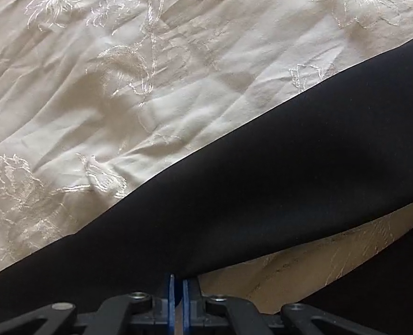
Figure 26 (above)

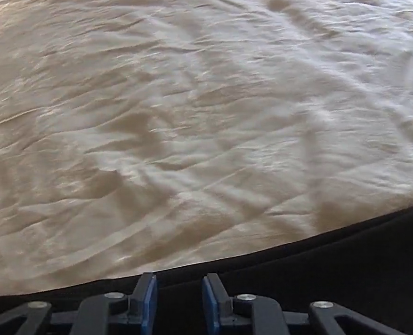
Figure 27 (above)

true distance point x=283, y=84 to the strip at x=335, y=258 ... 22.9 cm
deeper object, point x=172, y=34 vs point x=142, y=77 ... point x=172, y=34
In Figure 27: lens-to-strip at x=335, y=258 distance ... 25.0 cm
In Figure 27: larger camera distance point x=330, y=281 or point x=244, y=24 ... point x=244, y=24
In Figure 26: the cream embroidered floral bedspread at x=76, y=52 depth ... 26.2 cm
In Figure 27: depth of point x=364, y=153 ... 32.1 cm
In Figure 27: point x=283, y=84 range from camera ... 40.7 cm
